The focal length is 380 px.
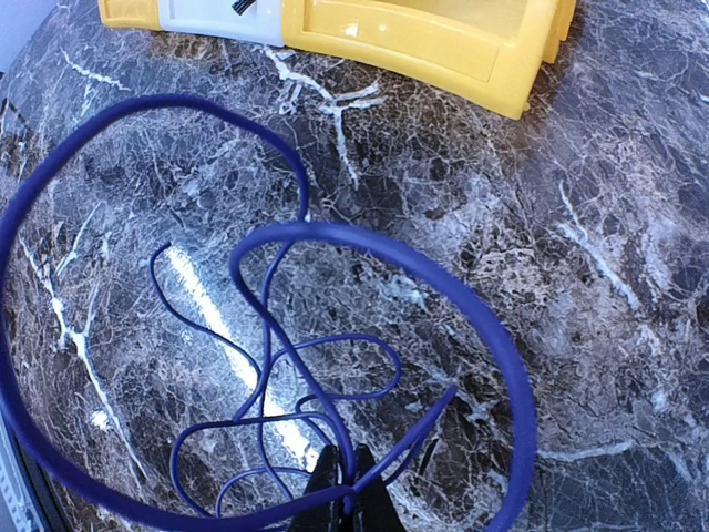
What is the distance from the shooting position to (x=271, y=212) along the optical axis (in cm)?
17.8

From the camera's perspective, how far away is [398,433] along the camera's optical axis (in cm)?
14.0

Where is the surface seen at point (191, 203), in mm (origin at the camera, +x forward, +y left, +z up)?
(197, 85, 35)

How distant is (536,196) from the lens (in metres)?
0.141

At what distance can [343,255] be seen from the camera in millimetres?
162

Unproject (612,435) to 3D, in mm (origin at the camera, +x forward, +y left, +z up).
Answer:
(112, -104, -65)

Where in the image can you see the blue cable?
(366, 235)

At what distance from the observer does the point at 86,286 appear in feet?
0.709

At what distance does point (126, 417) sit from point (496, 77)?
9.85 inches

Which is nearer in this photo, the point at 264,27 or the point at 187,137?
the point at 264,27

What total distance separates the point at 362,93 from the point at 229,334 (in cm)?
13.4

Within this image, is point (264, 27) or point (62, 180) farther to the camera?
point (62, 180)

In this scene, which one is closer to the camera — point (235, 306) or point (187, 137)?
point (235, 306)

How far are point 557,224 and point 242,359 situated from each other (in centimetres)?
14.9

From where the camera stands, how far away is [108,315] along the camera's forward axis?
204mm

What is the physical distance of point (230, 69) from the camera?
8.35 inches

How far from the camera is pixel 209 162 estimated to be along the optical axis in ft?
0.653

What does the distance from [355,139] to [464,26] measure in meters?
0.074
